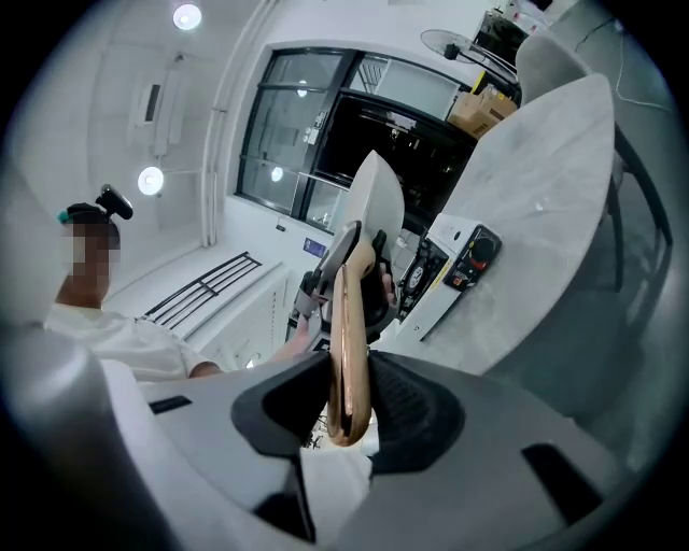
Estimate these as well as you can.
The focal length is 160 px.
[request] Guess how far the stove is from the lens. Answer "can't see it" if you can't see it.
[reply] 0.9ft
